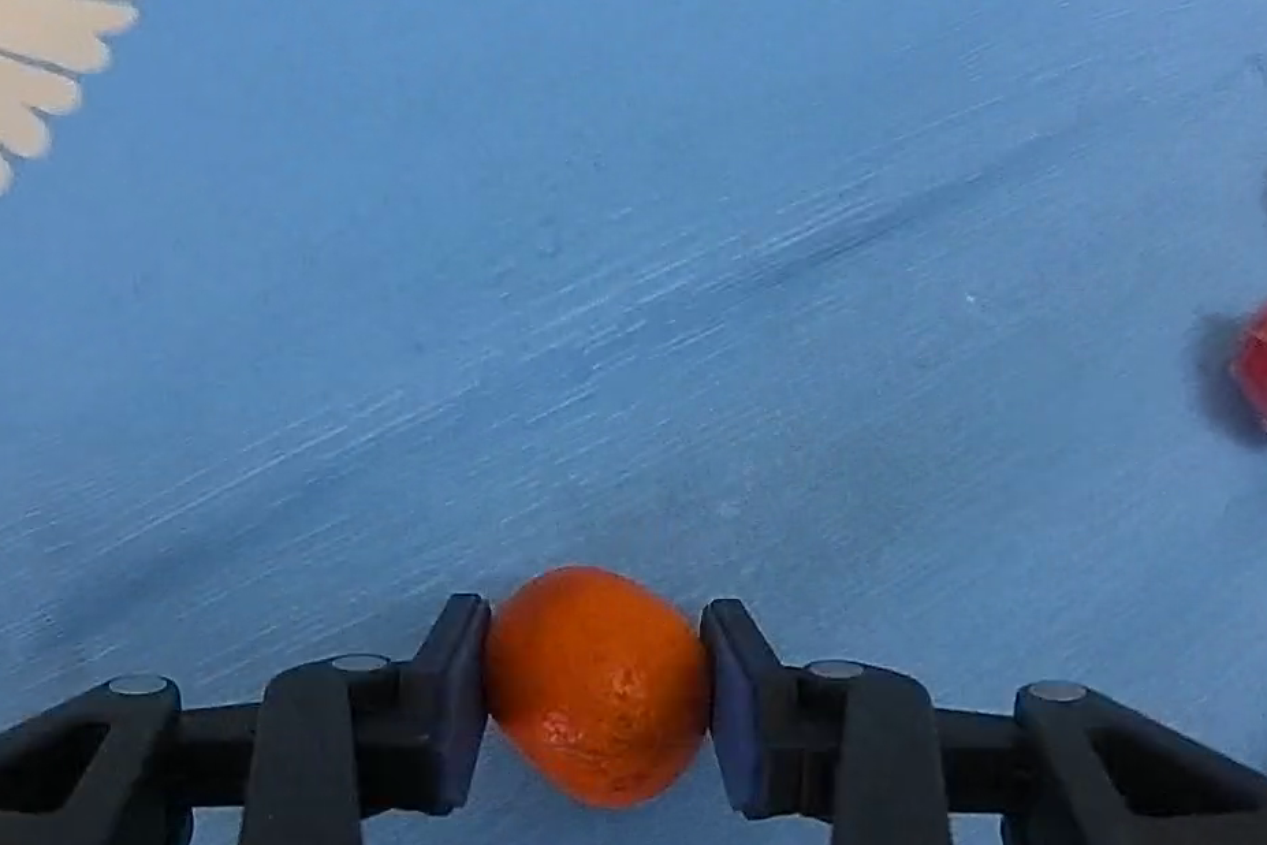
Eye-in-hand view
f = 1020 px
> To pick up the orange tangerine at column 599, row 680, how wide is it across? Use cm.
3.4 centimetres
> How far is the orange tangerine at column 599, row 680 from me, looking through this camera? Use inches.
5.0 inches
